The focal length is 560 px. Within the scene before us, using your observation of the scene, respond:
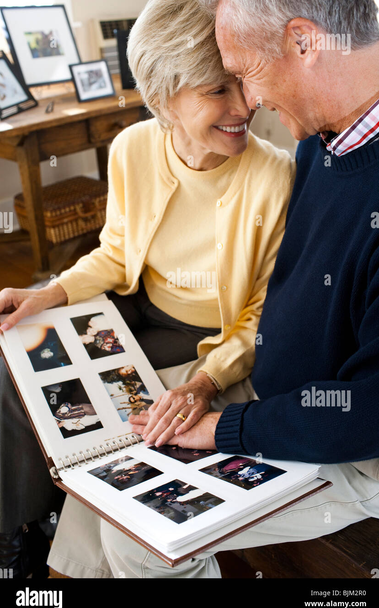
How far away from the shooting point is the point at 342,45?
2.82 feet

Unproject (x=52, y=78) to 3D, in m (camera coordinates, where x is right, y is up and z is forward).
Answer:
(-0.73, 1.19, 2.99)

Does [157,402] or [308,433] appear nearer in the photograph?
[308,433]

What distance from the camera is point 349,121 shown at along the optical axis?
93cm

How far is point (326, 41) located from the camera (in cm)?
85

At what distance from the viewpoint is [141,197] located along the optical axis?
1410mm

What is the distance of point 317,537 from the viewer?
3.44ft

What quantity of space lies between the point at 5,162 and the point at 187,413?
2.66 m

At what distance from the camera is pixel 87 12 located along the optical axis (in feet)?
11.4

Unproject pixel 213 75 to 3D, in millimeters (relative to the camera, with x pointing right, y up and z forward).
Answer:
(47, 452, 1111)

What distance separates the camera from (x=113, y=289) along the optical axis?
154cm

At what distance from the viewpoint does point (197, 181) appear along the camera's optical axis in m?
1.34

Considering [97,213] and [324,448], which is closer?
[324,448]

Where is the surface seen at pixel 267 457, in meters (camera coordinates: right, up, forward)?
(0.13, -0.26, 0.97)

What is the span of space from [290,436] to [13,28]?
106 inches

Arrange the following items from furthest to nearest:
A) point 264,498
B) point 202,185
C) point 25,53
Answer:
point 25,53
point 202,185
point 264,498

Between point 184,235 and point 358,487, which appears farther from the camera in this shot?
point 184,235

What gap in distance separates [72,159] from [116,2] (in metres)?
1.03

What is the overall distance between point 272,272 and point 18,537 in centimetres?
80

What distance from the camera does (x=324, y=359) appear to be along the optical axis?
1.05 meters

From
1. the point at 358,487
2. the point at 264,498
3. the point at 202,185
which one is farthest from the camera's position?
the point at 202,185
